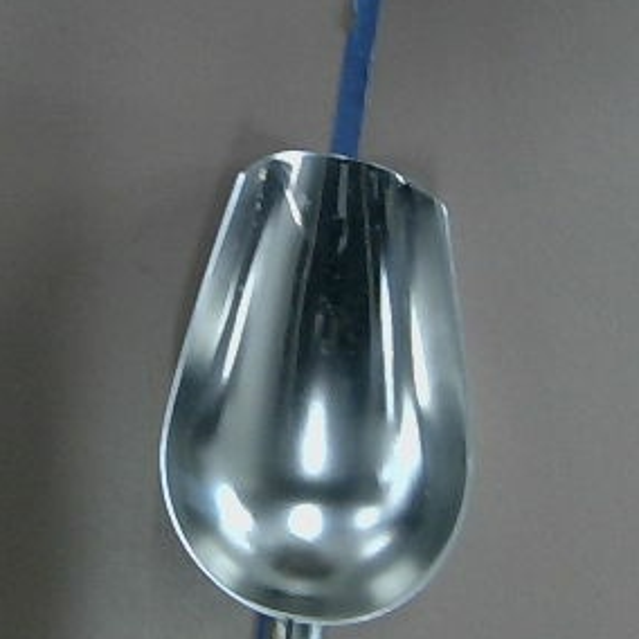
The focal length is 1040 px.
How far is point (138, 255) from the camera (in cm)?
38.0
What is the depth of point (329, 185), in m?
0.350
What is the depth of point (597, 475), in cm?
37.4
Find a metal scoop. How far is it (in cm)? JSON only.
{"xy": [316, 428], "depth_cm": 34.1}
